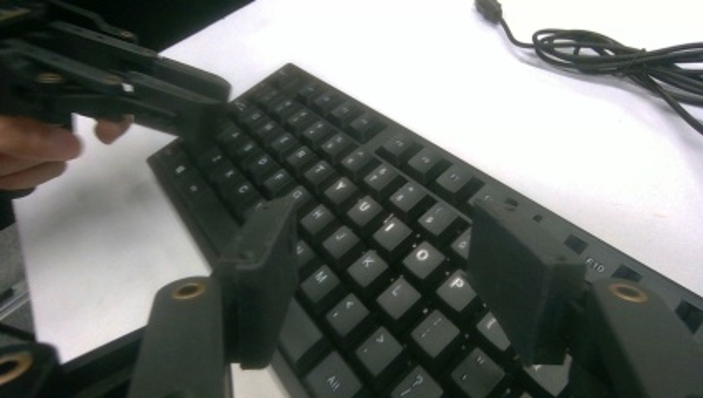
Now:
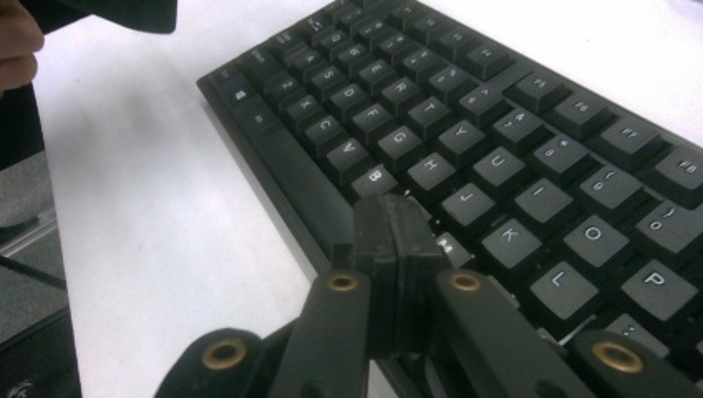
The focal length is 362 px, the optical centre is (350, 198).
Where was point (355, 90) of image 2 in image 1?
[267, 159]
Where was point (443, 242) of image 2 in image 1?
[320, 273]
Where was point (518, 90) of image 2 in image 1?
[384, 149]
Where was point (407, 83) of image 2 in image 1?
[305, 150]
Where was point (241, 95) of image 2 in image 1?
[180, 169]
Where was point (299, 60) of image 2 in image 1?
[226, 137]
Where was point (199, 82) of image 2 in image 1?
[149, 159]
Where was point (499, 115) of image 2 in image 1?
[369, 170]
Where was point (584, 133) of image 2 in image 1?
[427, 179]
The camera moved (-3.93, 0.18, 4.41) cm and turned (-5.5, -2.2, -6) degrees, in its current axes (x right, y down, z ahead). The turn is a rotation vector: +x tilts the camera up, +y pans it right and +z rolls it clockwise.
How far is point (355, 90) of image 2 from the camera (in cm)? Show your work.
In image 1: (267, 159)
Lens distortion: small
With the camera's turn undone = (267, 159) rotated by (5.5, 2.2, 6) degrees = (287, 116)
Shift in x = 287 - 355 = -68 px
Pixels from centre = 287 - 350 = -63 px
Depth = (focal length * move right - pixels from centre * move ahead) / shift = (362 * (-3.93) - (-63) * 4.41) / (-68) = (-1422.66 - (-277.83)) / (-68) = -1144.83 / (-68) = 16.8 cm
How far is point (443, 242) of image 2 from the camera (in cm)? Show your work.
In image 1: (320, 273)
Lens distortion: small
With the camera's turn undone = (320, 273) rotated by (5.5, 2.2, 6) degrees = (329, 235)
Shift in x = 329 - 443 = -114 px
Pixels from centre = 329 - 350 = -21 px
Depth = (focal length * move right - pixels from centre * move ahead) / shift = (362 * (-3.93) - (-21) * 4.41) / (-114) = (-1422.66 - (-92.61)) / (-114) = -1330.05 / (-114) = 11.7 cm
